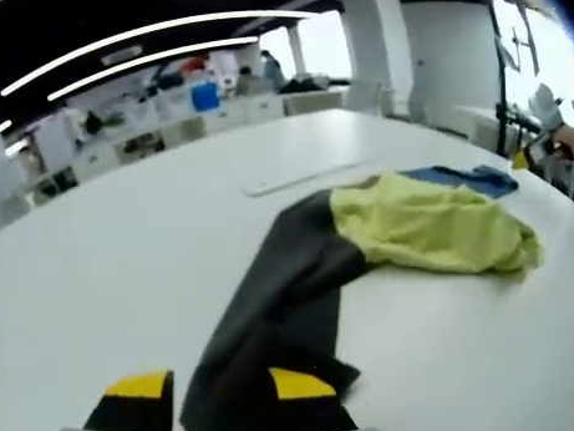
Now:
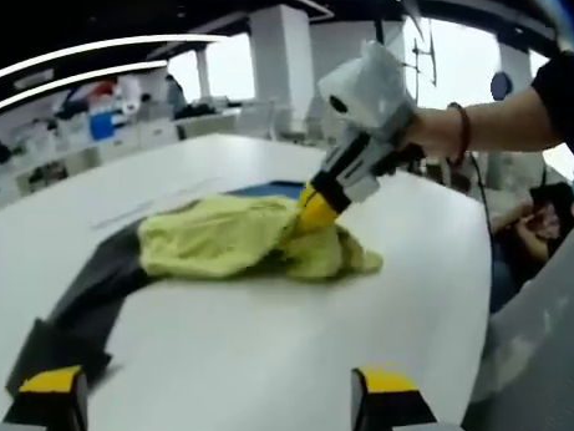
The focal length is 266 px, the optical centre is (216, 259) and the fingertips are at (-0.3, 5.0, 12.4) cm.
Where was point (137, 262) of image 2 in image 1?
[351, 244]
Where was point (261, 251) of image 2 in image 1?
[492, 249]
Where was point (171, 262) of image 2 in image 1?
[390, 247]
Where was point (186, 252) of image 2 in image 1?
[398, 237]
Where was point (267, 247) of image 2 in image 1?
[495, 244]
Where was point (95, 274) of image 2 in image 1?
[291, 256]
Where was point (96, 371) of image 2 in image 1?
[343, 388]
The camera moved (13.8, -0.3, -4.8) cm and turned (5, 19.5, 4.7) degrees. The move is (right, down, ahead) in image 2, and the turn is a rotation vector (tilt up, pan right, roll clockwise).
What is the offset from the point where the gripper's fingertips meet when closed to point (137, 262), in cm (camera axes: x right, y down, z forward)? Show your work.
Same point in image 1: (351, 244)
Lens distortion: too large to triangulate
Depth by eye ≈ 32.1 cm
Right of the camera ≈ -9.9 cm
Down from the camera ≈ 0.3 cm
Offset = (right, down, depth) - fingertips = (-9.9, 0.3, 32.1) - (-0.3, 5.0, 12.4) = (-9.6, -4.7, 19.7) cm
Is that point where the fingertips would close? no
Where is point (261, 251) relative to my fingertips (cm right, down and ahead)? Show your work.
Same point in image 1: (492, 249)
Lens distortion: too large to triangulate
Depth by eye ≈ 29.2 cm
Right of the camera = (x - centre x) × depth / focal length = (261 - 216) × 29.2 / 266 = 4.9 cm
Down from the camera = (y - centre y) × depth / focal length = (251 - 259) × 29.2 / 266 = -0.9 cm
Offset = (right, down, depth) - fingertips = (4.9, -0.9, 29.2) - (-0.3, 5.0, 12.4) = (5.2, -5.9, 16.8) cm
Is that point where the fingertips would close? no
